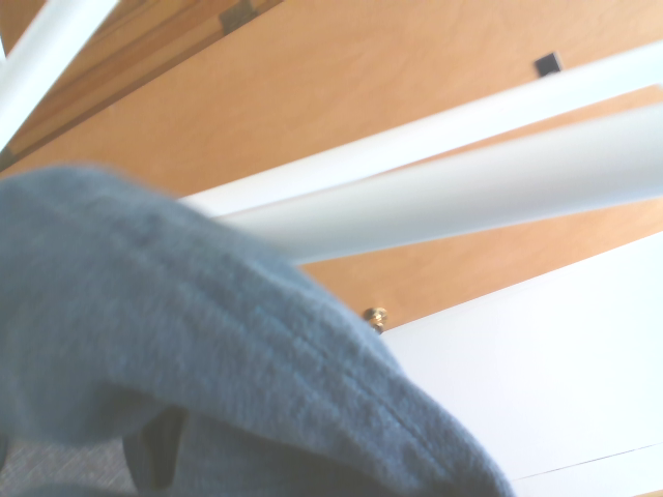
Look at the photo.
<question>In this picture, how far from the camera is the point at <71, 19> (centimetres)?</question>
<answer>20.5</answer>
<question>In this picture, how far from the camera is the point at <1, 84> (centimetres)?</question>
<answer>21.6</answer>
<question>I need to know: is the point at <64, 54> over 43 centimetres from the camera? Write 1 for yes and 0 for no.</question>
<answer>0</answer>
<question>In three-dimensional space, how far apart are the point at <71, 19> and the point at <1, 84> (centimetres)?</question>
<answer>3.6</answer>
